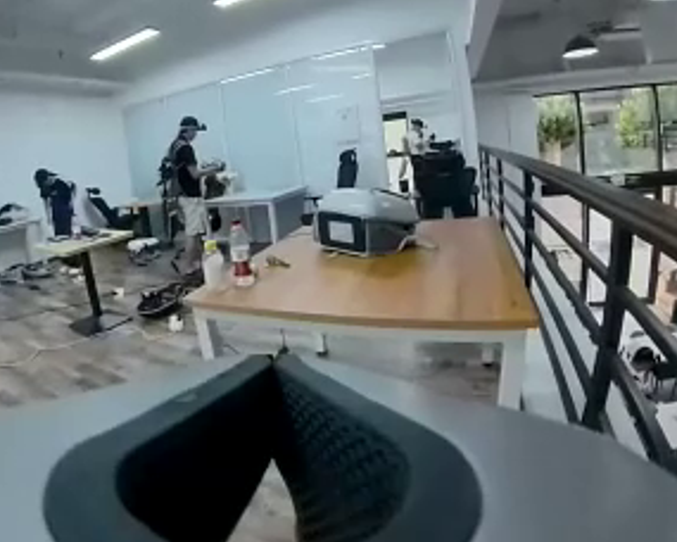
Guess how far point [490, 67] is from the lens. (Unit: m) About 5.479 meters.
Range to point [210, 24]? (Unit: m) About 4.101 meters.
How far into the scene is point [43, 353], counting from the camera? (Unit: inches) About 85.0 inches.
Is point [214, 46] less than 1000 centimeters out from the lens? Yes.
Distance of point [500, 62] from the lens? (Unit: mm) About 5391 millimeters.
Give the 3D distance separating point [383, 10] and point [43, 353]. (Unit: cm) About 471.4 centimeters.
